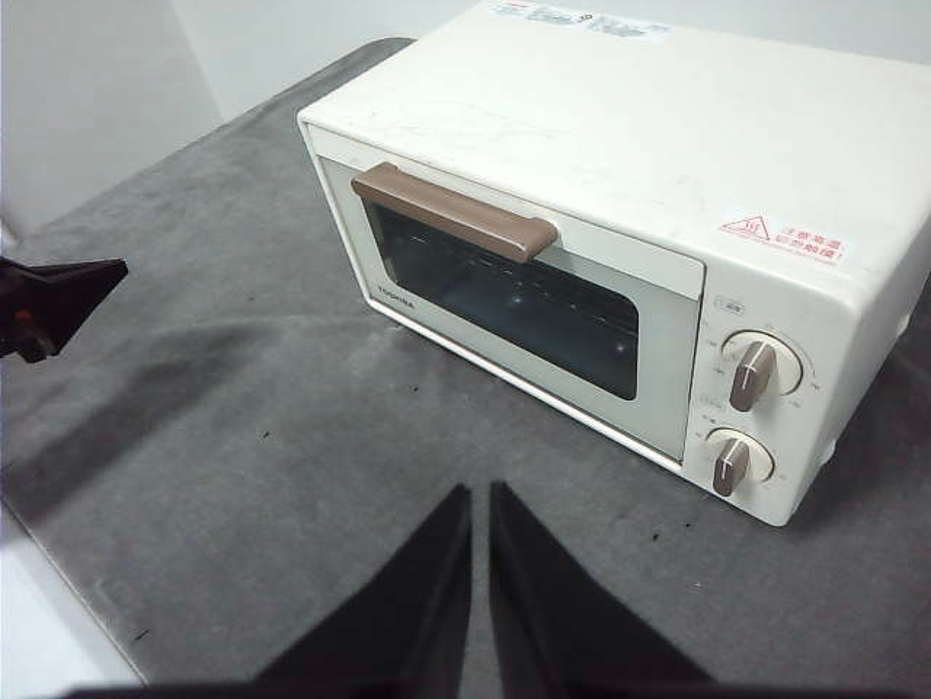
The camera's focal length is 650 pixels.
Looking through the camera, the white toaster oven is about 294 mm away.
